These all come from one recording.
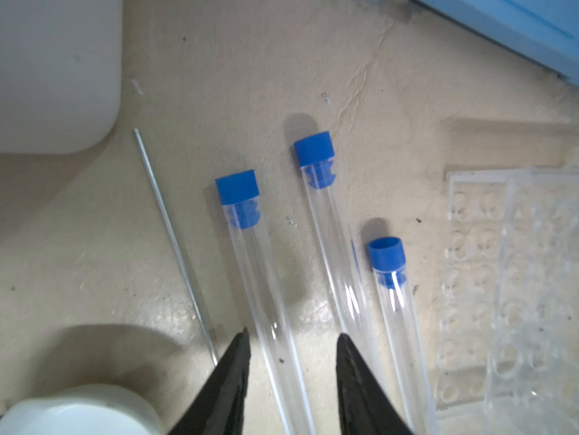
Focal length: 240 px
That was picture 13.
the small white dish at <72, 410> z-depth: 87 mm
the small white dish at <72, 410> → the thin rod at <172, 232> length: 64 mm
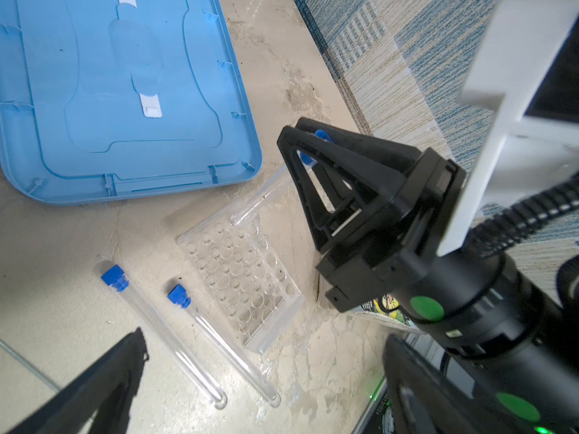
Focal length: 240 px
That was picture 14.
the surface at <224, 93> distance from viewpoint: 316 mm
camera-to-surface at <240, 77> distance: 325 mm
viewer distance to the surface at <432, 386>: 74 mm
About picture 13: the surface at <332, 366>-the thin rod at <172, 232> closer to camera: the thin rod at <172, 232>
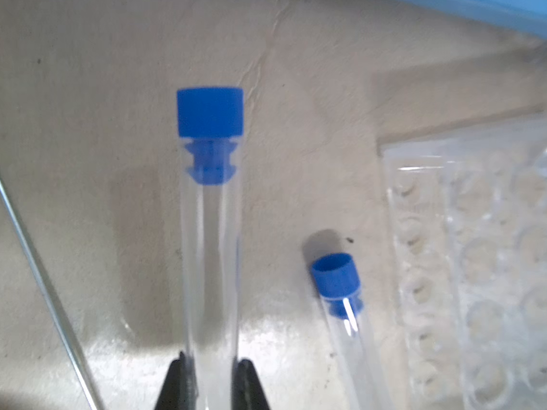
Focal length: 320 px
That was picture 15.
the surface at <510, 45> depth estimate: 141 mm
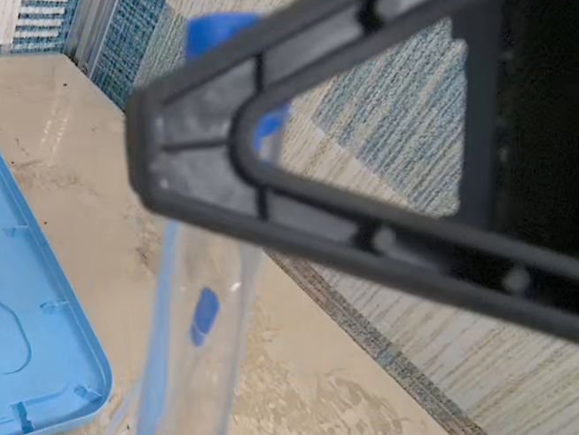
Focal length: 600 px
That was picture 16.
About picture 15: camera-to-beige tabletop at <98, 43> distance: 101 mm
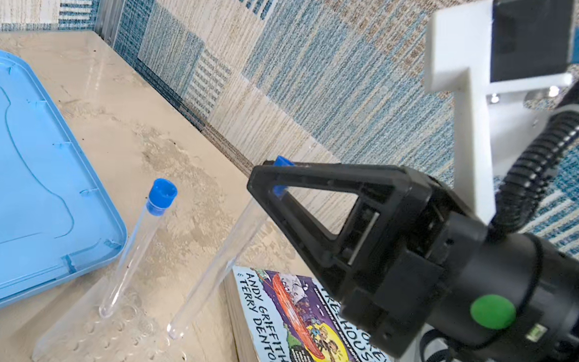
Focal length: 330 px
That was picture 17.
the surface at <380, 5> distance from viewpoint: 492 mm
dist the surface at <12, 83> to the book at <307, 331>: 471 mm
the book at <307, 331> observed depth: 386 mm
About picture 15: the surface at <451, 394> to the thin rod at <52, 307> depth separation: 48 mm
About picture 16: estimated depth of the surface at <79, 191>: 521 mm
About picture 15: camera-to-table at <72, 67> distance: 99 mm
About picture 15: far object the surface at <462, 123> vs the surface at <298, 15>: the surface at <462, 123>
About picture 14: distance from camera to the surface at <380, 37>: 467 mm
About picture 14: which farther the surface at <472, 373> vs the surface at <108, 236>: the surface at <108, 236>
